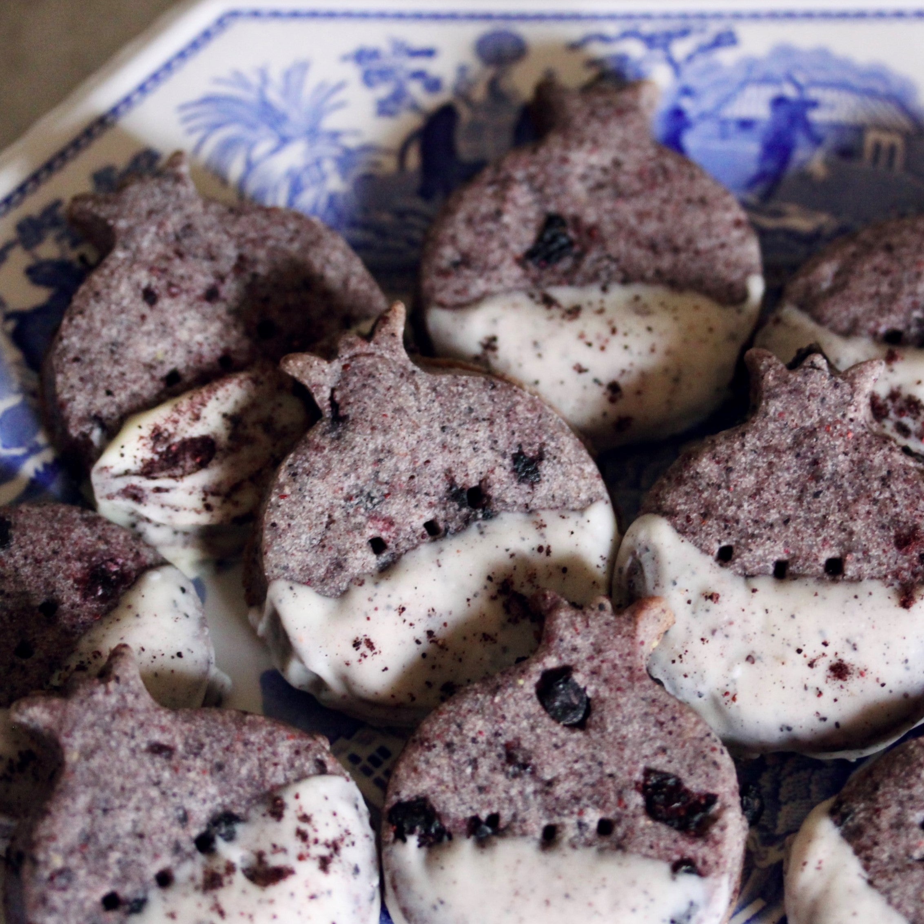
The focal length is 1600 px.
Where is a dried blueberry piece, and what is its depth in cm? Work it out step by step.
Pixel: (675, 802)
Opposite edges: (642, 782), (707, 821)
Apparent span = sqrt((707 - 642)**2 + (821 - 782)**2) = 76 px
Physical span ~ 1.1 cm
Depth = focal length * physical span / apparent span = 1600 * 1.1 / 76 = 23.2 cm
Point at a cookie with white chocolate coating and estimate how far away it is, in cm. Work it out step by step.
Pixel: (417, 529)
Opposite edges: (325, 699), (503, 382)
Apparent span = sqrt((503 - 325)**2 + (699 - 382)**2) = 364 px
Physical span ~ 6.0 cm
Depth = focal length * physical span / apparent span = 1600 * 6.0 / 364 = 26.4 cm
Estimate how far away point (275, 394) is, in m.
0.279
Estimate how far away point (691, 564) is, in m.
0.258
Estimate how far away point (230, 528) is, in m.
0.282
